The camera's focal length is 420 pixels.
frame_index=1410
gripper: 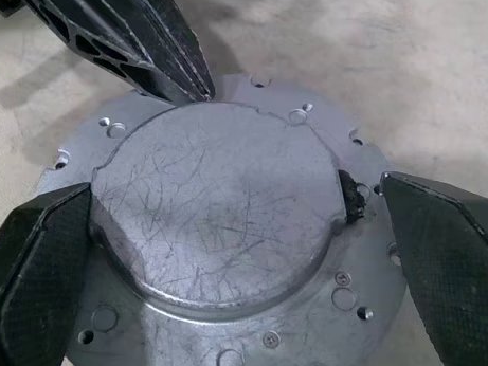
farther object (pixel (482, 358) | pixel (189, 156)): pixel (189, 156)
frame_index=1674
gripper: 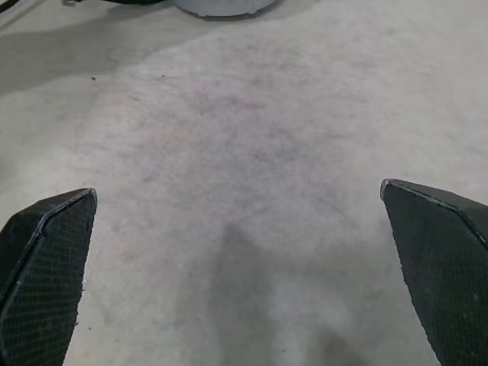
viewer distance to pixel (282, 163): 21.9 centimeters
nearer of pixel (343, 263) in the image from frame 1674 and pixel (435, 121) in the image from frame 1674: pixel (343, 263) in the image from frame 1674
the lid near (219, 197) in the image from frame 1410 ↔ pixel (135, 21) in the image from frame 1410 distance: 5.4 centimeters
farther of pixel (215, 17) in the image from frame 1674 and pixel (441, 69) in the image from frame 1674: pixel (215, 17) in the image from frame 1674
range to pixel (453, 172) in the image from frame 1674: 21.4 centimeters
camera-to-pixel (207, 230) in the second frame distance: 19.6 centimeters
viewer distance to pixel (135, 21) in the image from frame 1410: 10.9 centimeters
